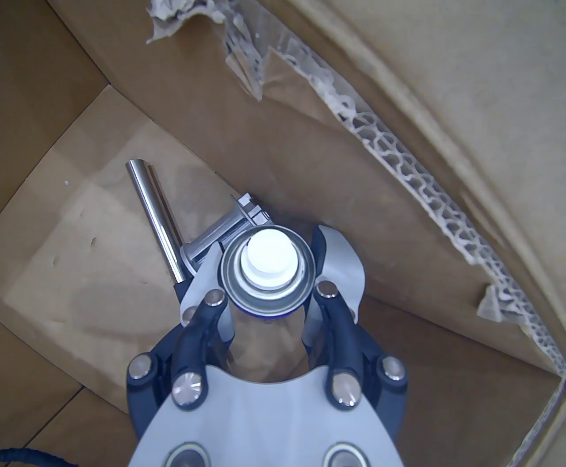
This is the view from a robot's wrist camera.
Is the distance from the camera to the point at [67, 220] greater than the distance to the spray can @ [267, 260]? Answer yes or no.
Yes.
Which sits closer to the camera, the point at [390, 357] or the point at [127, 322], in this frame?
point at [390, 357]
Is the point at [263, 188] out past 9.6 cm from the camera? Answer yes or no.
Yes.
